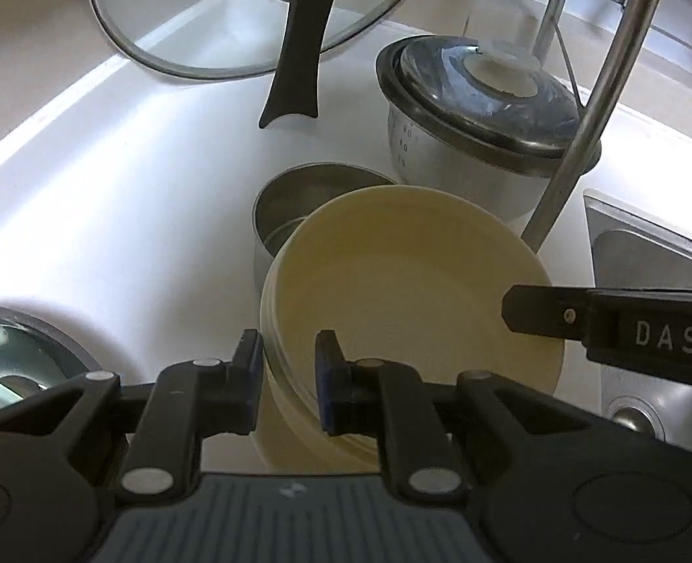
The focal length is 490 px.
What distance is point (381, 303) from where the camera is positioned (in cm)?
20.3

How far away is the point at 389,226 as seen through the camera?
20.5 cm

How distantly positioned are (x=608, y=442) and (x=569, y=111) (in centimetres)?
35.3

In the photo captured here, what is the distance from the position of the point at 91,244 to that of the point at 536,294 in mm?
277

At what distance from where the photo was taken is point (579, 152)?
0.256 metres

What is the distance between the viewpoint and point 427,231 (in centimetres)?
20.5

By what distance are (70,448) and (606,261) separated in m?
0.503

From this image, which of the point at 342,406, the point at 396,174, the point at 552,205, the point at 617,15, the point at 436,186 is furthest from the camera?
the point at 617,15

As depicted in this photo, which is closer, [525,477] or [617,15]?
[525,477]

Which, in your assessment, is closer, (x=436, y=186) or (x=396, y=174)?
(x=436, y=186)

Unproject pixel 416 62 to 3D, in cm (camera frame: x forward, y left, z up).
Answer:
(35.7, -5.9, 16.9)

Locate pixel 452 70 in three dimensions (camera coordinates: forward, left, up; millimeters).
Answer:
(349, -86, 160)

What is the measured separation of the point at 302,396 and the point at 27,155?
28.0 centimetres

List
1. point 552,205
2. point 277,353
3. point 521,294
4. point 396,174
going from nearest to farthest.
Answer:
point 277,353 → point 521,294 → point 552,205 → point 396,174

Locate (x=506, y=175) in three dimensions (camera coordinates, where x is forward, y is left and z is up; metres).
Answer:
(0.331, -0.115, 0.072)

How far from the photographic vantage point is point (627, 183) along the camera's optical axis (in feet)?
1.571

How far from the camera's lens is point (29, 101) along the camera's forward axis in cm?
28.0

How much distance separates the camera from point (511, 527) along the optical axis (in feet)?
0.176

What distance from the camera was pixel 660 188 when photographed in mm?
490

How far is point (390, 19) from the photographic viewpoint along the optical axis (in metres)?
0.491

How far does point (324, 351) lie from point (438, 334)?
8.4cm

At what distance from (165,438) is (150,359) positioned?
0.693 feet

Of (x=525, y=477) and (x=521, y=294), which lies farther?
(x=521, y=294)
